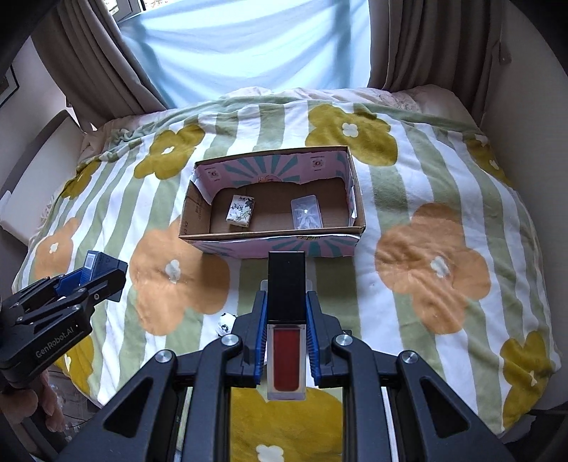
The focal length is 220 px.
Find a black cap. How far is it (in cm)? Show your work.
Pixel: (287, 267)
Opposite edges: (286, 251), (286, 324)
Apparent size = 324 - 251 = 73 px
Real size ≈ 3.8 cm
Depth = focal length · real size / apparent size = 220 · 3.8 / 73 = 11.5 cm
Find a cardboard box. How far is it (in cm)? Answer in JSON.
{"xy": [277, 177], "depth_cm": 44.8}
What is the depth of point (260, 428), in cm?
23.8
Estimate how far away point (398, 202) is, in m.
0.407
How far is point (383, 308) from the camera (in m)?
0.341
